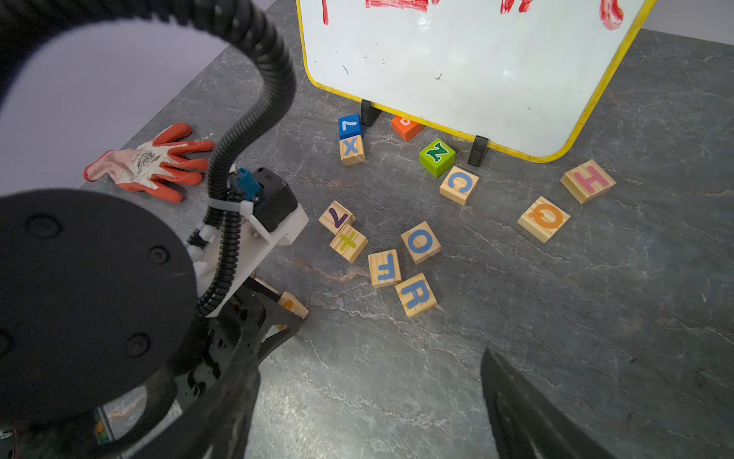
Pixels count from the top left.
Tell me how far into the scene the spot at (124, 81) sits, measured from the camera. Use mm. Roughly 445 mm from the viewpoint.
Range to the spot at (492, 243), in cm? Somewhere near 25.4 cm.
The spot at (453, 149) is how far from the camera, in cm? It's about 30.5 cm away.
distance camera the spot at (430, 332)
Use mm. Roughly 236 mm from the viewpoint.
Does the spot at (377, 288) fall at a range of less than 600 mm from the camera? Yes.
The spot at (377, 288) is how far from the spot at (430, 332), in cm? Roughly 6.3 cm.
